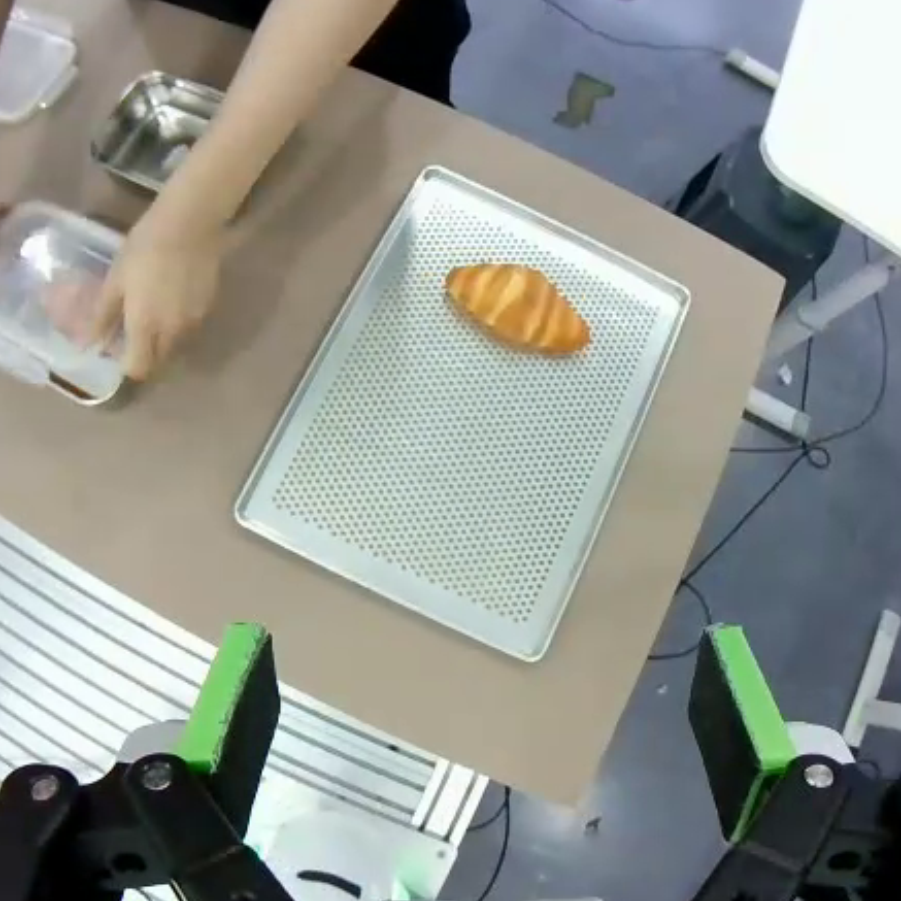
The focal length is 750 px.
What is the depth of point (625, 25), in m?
1.918
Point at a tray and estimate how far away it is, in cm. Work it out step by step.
Pixel: (423, 458)
Opposite edges: (383, 594), (562, 225)
Size in pixels = sqrt((562 - 383)^2 + (594 - 225)^2) = 410 px
Real size: about 40.5 cm
Depth = focal length * real size / size in pixels = 750 * 40.5 / 410 = 74.1 cm
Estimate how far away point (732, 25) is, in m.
1.980
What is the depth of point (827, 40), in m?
0.880
